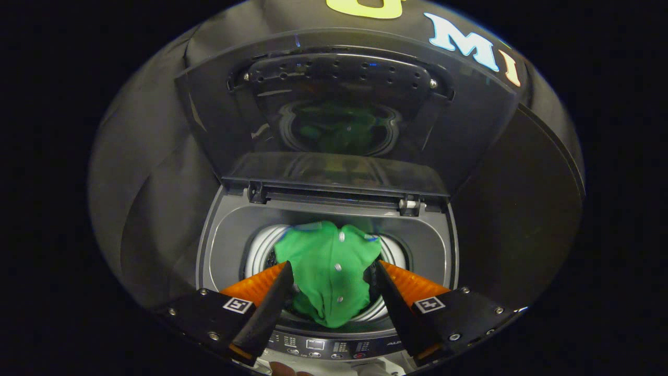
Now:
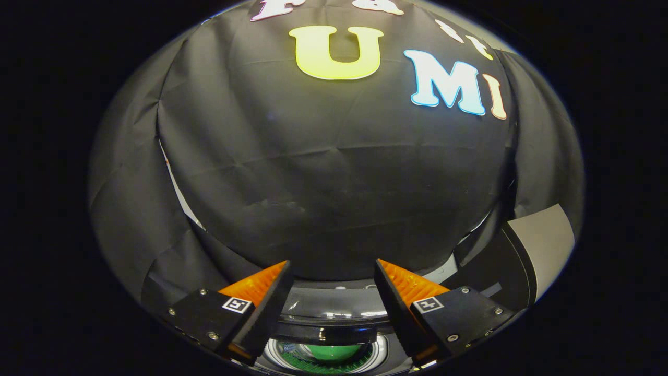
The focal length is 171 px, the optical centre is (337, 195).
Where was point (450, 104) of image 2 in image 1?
[465, 53]
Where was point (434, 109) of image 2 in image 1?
[450, 52]
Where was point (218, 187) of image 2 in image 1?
hidden
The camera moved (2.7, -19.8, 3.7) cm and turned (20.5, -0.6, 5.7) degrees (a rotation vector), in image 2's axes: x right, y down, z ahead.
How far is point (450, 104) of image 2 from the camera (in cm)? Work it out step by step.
In image 1: (465, 53)
Lens distortion: too large to triangulate
Depth by eye ≈ 44.4 cm
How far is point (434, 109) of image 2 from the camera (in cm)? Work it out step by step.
In image 1: (450, 52)
Lens distortion: too large to triangulate
Depth by eye ≈ 46.4 cm
